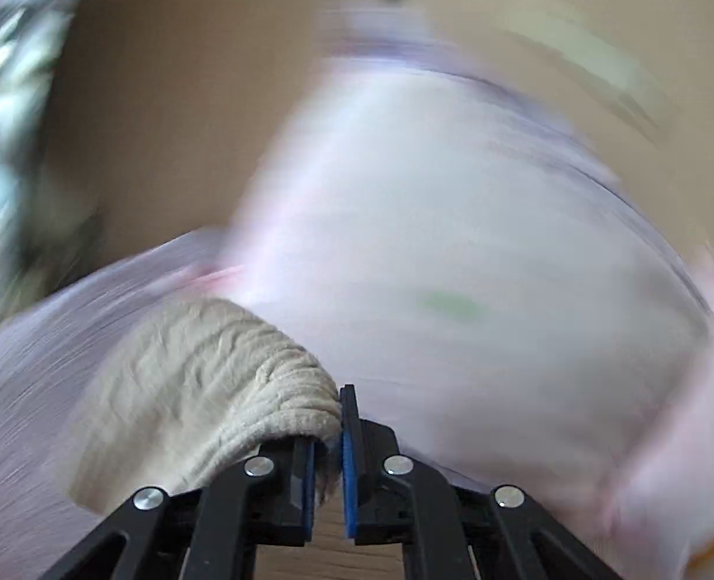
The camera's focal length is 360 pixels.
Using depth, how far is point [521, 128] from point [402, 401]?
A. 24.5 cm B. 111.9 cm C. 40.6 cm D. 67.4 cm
A.
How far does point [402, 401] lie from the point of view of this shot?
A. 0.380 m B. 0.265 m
B.
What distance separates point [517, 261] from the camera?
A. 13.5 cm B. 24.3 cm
B.
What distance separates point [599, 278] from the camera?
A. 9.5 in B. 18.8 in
A.
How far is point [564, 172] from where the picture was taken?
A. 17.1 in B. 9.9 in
B.
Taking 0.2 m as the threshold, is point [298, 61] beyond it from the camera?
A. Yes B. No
A.
